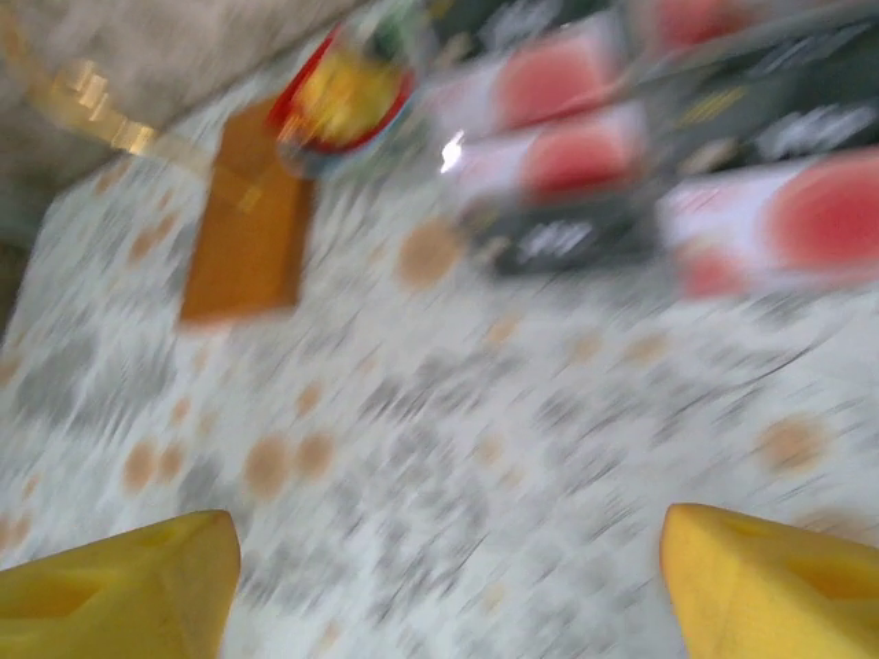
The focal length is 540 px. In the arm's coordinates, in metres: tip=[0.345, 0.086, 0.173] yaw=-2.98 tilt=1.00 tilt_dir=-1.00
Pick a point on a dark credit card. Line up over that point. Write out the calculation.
Dark credit card: at (599, 232)
Where the gripper would land: (653, 555)
Gap right in the image ≈ 0.008 m, ignoring height (the point only appears left of the landing spot because of the viewpoint)
Gap up in the image ≈ 0.134 m
Image right, in the arm's axes = (cos(yaw), sin(yaw)) = (cos(-2.98), sin(-2.98)) = (-0.987, -0.161)
Image up, in the arm's axes = (-sin(yaw), cos(yaw)) = (0.161, -0.987)
Move = gap right * image right + gap up * image up = 0.008 * (-0.987, -0.161) + 0.134 * (0.161, -0.987) = (0.014, -0.134) m
New position = tip + move = (0.345, 0.086) + (0.014, -0.134) = (0.359, -0.048) m
Length of the move = sqrt(0.014^2 + (-0.134)^2) = 0.135 m
Already lined up (within 0.02 m)? 0.135 >= 0.02, so no
